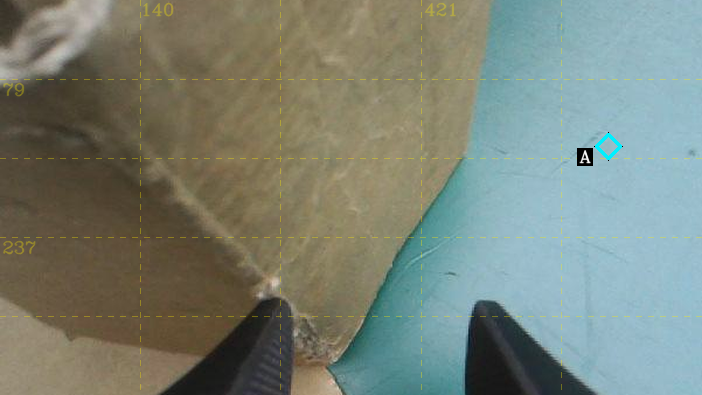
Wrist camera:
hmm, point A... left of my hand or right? right
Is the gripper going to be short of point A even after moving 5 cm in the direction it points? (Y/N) Y
